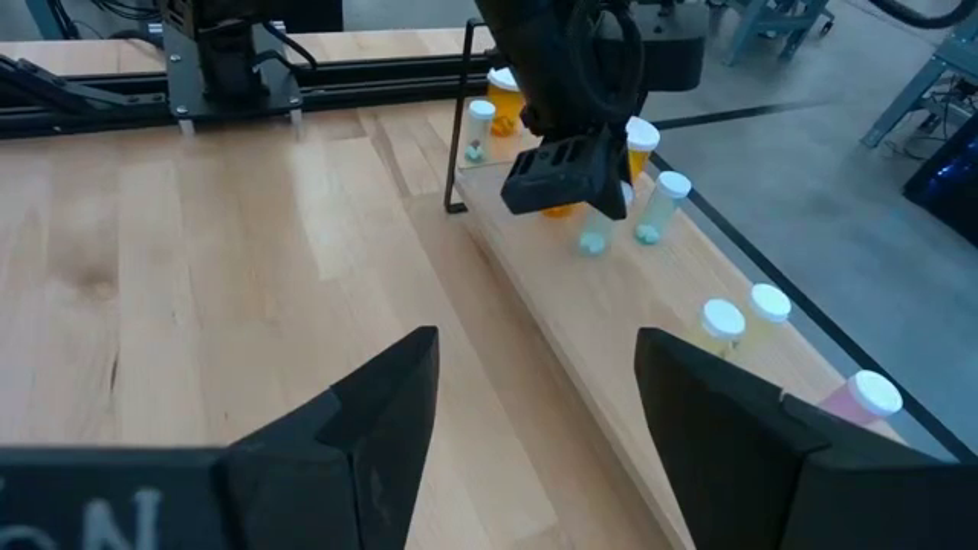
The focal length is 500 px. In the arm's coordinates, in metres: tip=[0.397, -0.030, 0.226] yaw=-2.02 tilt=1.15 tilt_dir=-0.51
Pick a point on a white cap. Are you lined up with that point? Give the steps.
White cap: pixel (769, 300)
Where the gripper would land if lowered straight down: below the image
Gap right in the image ≈ 0.190 m
Gap up in the image ≈ 0.148 m
Image right, in the arm's axes = (cos(yaw), sin(yaw)) = (cos(-2.02), sin(-2.02)) = (-0.434, -0.901)
Image up, in the arm's axes = (-sin(yaw), cos(yaw)) = (0.901, -0.434)
Move = gap right * image right + gap up * image up = 0.190 * (-0.434, -0.901) + 0.148 * (0.901, -0.434) = (0.051, -0.235) m
Goal = tip + move = (0.397, -0.030) + (0.051, -0.235) = (0.448, -0.265) m
Distance to move = sqrt(0.051^2 + (-0.235)^2) = 0.240 m
Lined up (within 0.02 m)? 0.240 >= 0.02, so no
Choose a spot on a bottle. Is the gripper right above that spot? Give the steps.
Bottle: pixel (674, 185)
Where the gripper would land if lowered straight down: below the image
Gap right in the image ≈ 0.154 m
Gap up in the image ≈ 0.259 m
Image right, in the arm's axes = (cos(yaw), sin(yaw)) = (cos(-2.02), sin(-2.02)) = (-0.434, -0.901)
Image up, in the arm's axes = (-sin(yaw), cos(yaw)) = (0.901, -0.434)
Move = gap right * image right + gap up * image up = 0.154 * (-0.434, -0.901) + 0.259 * (0.901, -0.434) = (0.167, -0.251) m
Goal = tip + move = (0.397, -0.030) + (0.167, -0.251) = (0.564, -0.281) m
Distance to move = sqrt(0.167^2 + (-0.251)^2) = 0.301 m
Lined up (within 0.02 m)? 0.301 >= 0.02, so no
